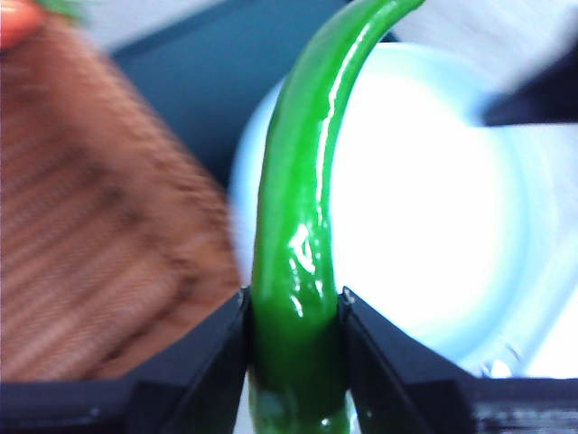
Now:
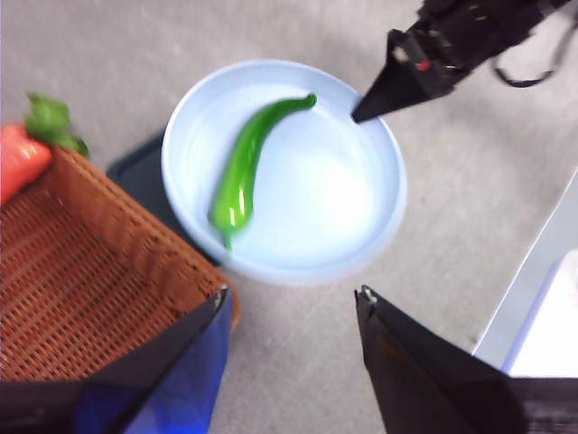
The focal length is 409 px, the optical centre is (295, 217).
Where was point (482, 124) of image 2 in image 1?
hidden
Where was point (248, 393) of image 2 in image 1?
hidden
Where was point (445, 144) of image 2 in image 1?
hidden
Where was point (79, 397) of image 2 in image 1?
on the gripper
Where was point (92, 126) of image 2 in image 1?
out of view
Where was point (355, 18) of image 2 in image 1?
out of view
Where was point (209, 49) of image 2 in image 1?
out of view
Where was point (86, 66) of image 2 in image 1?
out of view
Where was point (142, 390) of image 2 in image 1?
on the gripper
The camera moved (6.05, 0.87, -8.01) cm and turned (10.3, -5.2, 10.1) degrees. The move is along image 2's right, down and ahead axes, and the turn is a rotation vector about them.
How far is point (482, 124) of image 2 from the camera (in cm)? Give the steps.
Match in image 1: hidden, so can't triangulate
Estimated depth ≈ 56.4 cm
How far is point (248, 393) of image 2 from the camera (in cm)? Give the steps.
Match in image 1: hidden, so can't triangulate
Estimated depth ≈ 35.7 cm
